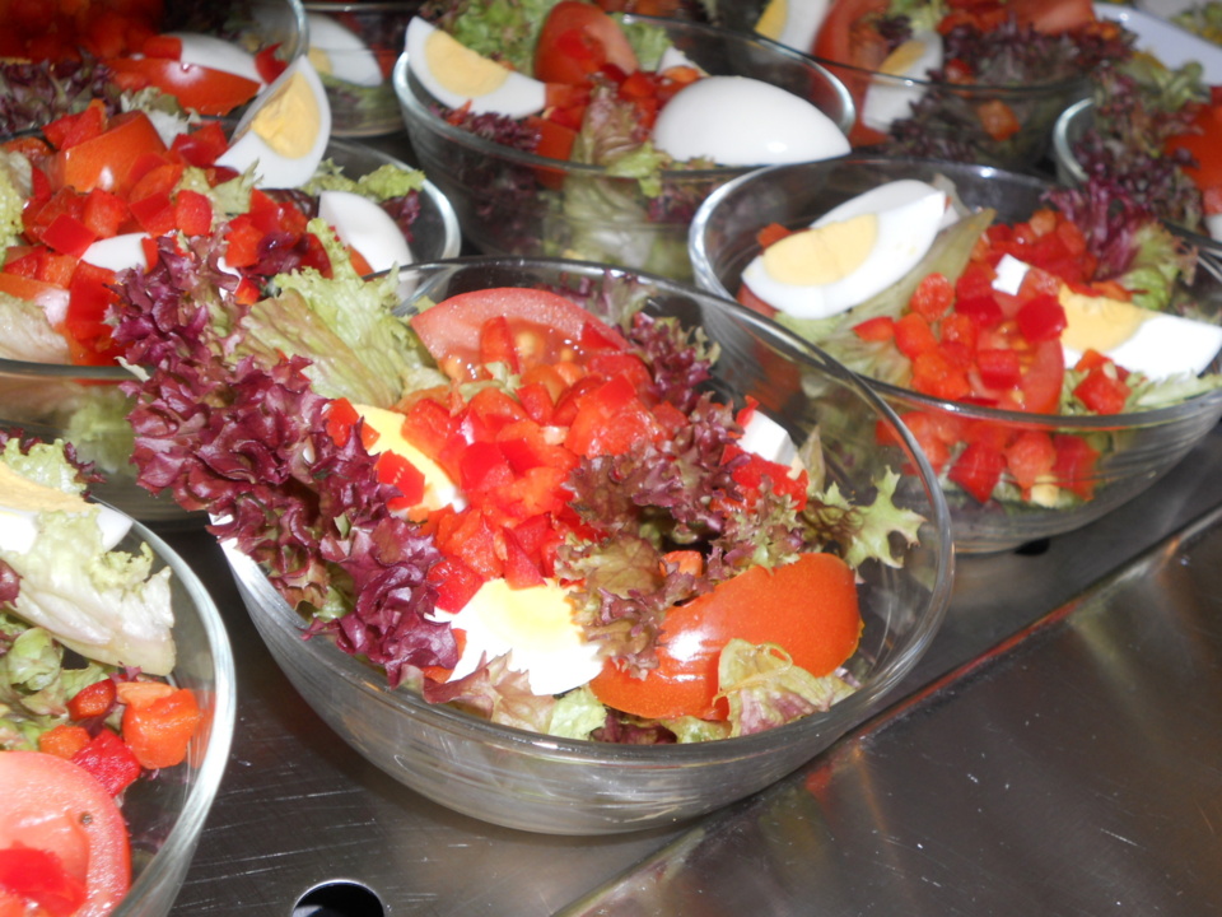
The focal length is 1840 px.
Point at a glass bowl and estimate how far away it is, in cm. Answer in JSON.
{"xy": [640, 772], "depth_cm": 35.9}
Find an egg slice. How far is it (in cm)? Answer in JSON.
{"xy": [849, 250], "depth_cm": 53.5}
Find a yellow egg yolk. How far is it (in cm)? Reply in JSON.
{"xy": [526, 617], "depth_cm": 39.2}
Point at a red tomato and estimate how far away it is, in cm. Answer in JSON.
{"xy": [752, 618], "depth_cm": 39.3}
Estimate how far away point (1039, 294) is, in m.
0.524
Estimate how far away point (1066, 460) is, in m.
0.471
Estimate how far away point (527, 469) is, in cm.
41.5
